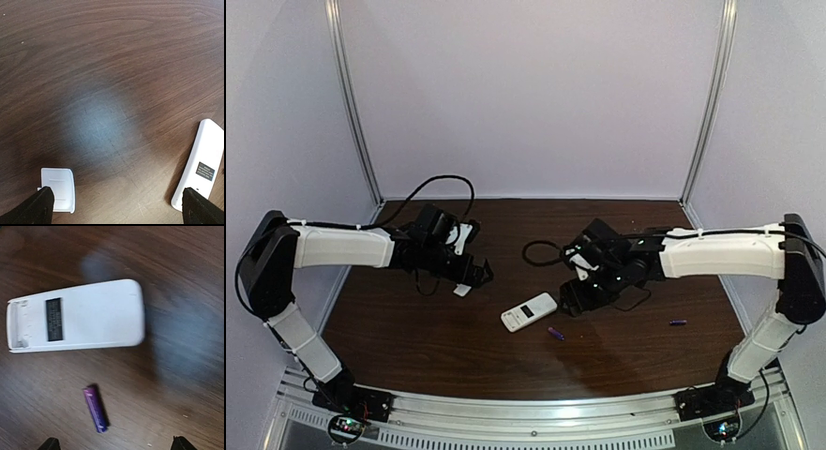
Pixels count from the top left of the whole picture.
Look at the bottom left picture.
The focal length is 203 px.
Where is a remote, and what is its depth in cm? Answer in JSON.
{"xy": [77, 315], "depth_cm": 16.4}
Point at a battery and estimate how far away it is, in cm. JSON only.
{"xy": [95, 408], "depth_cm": 17.1}
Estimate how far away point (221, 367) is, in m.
0.154
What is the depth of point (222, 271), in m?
0.153
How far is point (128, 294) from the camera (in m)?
0.156
